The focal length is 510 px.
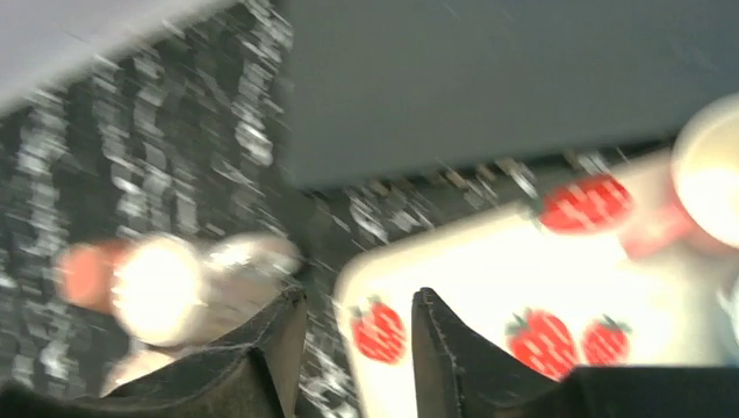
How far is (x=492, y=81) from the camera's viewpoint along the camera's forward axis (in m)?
0.40

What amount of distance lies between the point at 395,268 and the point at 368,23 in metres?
0.21

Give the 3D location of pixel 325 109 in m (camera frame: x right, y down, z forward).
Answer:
(-0.038, -0.086, 0.448)

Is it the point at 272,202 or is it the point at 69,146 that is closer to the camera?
the point at 272,202

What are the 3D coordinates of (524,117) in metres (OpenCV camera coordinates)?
(0.117, -0.069, 0.382)

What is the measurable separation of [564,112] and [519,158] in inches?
1.80

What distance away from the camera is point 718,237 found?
0.874ft

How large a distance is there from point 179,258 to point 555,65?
32.1 cm

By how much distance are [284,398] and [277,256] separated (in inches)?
13.79

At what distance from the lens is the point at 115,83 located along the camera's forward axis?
0.62m

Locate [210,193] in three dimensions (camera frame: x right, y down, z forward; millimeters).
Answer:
(-166, -16, 534)

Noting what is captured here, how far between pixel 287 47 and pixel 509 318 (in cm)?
31.3

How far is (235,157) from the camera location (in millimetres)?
531

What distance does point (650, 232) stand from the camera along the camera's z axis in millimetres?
307

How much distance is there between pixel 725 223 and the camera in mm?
339

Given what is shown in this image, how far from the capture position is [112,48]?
0.63m

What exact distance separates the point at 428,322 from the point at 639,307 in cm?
32.0

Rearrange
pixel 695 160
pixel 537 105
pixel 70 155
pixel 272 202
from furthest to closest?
pixel 70 155 → pixel 272 202 → pixel 537 105 → pixel 695 160

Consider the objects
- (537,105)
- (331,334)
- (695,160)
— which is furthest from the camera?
(331,334)

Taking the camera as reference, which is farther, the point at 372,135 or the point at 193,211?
the point at 193,211

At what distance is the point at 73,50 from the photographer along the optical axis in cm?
64.0

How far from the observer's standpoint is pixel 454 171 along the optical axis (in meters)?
0.41
